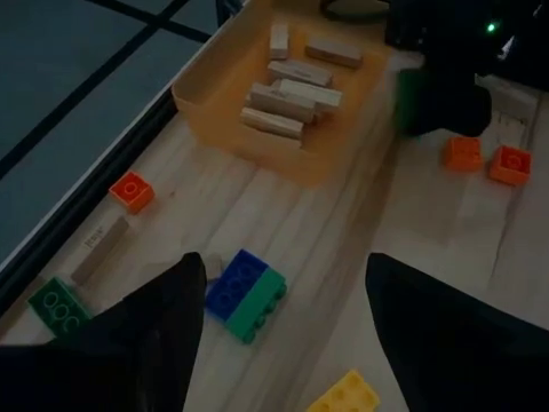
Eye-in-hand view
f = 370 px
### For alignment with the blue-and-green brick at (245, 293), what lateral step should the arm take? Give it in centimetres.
left 2.1 centimetres

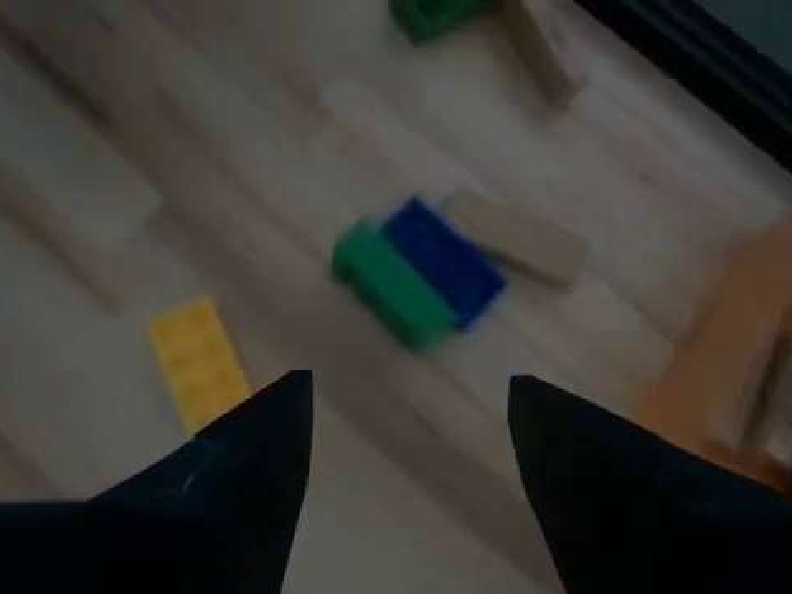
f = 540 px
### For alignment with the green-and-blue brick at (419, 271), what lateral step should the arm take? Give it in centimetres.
right 1.4 centimetres

